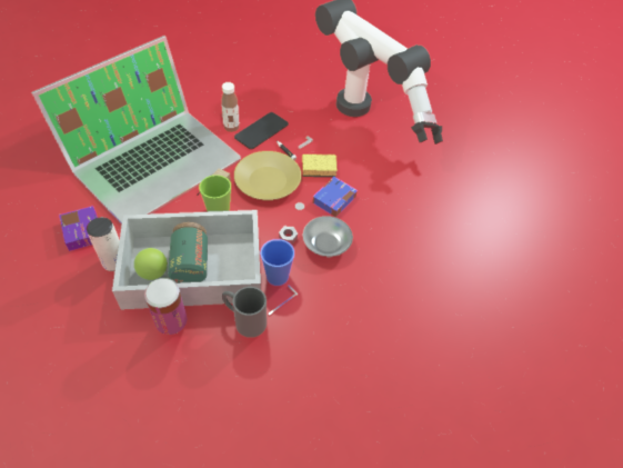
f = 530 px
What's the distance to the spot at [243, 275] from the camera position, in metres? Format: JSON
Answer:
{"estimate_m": 1.21}
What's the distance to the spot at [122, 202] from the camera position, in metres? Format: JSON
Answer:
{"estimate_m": 1.31}
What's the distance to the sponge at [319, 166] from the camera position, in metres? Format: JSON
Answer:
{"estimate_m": 1.40}
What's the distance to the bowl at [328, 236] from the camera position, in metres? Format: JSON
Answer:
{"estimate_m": 1.29}
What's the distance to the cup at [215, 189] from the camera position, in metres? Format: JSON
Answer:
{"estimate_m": 1.29}
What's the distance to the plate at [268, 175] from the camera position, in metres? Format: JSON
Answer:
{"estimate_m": 1.40}
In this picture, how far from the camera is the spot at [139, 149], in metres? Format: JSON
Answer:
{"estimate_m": 1.42}
